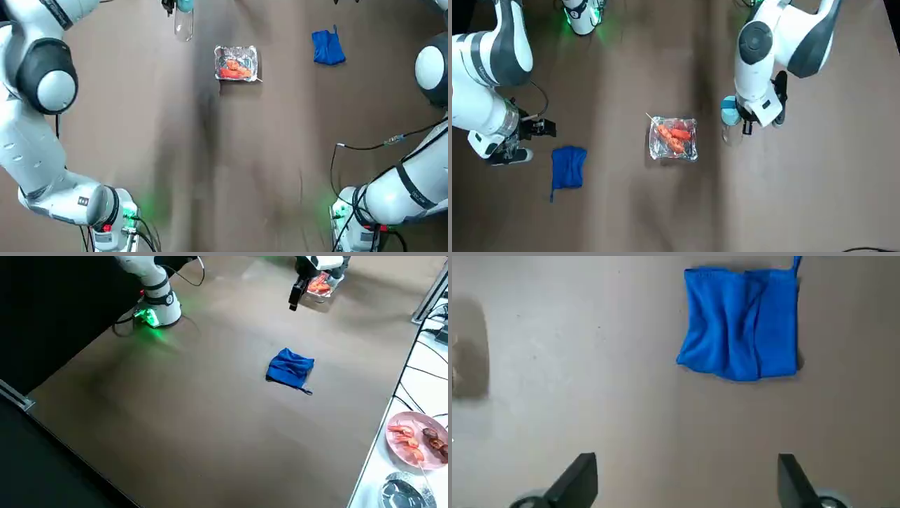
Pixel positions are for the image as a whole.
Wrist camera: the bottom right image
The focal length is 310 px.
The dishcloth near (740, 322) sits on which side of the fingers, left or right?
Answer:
right
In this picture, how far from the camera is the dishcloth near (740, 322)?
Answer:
approximately 0.400 metres
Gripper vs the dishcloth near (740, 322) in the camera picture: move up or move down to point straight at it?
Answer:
up
